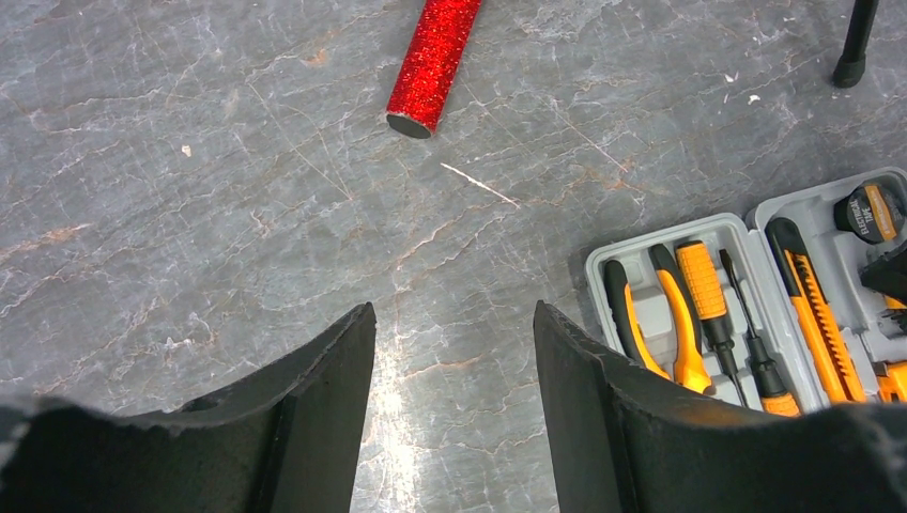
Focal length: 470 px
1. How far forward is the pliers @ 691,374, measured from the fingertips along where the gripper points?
58 mm
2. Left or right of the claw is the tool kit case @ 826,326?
right
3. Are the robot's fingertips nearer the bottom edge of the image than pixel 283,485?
no
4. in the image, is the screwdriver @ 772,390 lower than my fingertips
yes
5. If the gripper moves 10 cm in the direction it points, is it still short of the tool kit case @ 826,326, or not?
no
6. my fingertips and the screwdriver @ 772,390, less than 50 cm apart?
yes
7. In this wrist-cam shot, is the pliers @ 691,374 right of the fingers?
yes
